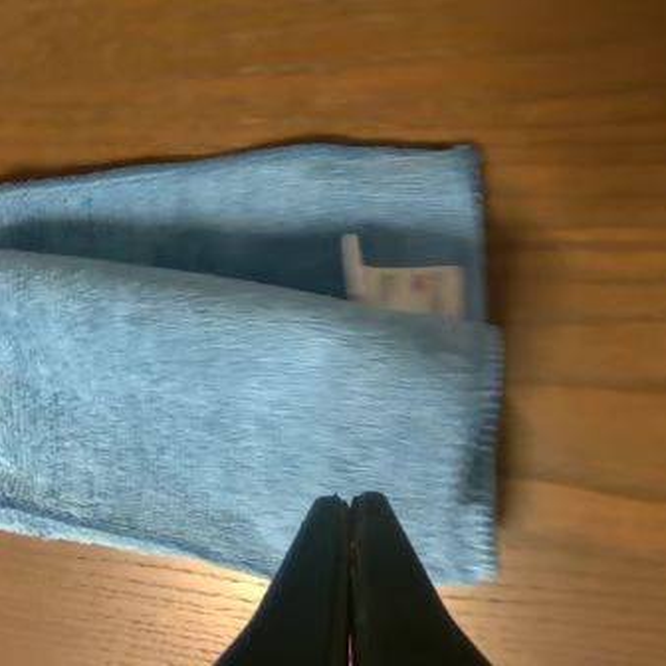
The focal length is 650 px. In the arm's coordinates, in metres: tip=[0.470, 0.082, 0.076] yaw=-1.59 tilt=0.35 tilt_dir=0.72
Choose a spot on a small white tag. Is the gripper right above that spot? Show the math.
Small white tag: pixel (423, 290)
Where the gripper would land: (401, 411)
Error right in the image ≈ 0.002 m
Error up in the image ≈ 0.026 m
Image right, in the arm's axes = (cos(yaw), sin(yaw)) = (cos(-1.59), sin(-1.59)) = (-0.019, -1.000)
Image up, in the arm's axes = (-sin(yaw), cos(yaw)) = (1.000, -0.019)
Move = error right * image right + error up * image up = 0.002 * (-0.019, -1.000) + 0.026 * (1.000, -0.019) = (0.026, -0.002) m
Target = tip + move = (0.470, 0.082) + (0.026, -0.002) = (0.496, 0.080) m
Length of the move = sqrt(0.026^2 + (-0.002)^2) = 0.026 m
Lined up (within 0.02 m)? 0.026 >= 0.02, so no
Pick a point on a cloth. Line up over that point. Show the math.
Cloth: pixel (62, 357)
Where the gripper would land: (401, 411)
Error right in the image ≈ -0.098 m
Error up in the image ≈ 0.004 m
Image right, in the arm's axes = (cos(yaw), sin(yaw)) = (cos(-1.59), sin(-1.59)) = (-0.019, -1.000)
Image up, in the arm's axes = (-sin(yaw), cos(yaw)) = (1.000, -0.019)
Move = error right * image right + error up * image up = -0.098 * (-0.019, -1.000) + 0.004 * (1.000, -0.019) = (0.006, 0.098) m
Target = tip + move = (0.470, 0.082) + (0.006, 0.098) = (0.476, 0.180) m
Length of the move = sqrt(0.006^2 + 0.098^2) = 0.098 m
Already lined up (within 0.02 m)? 0.098 >= 0.02, so no
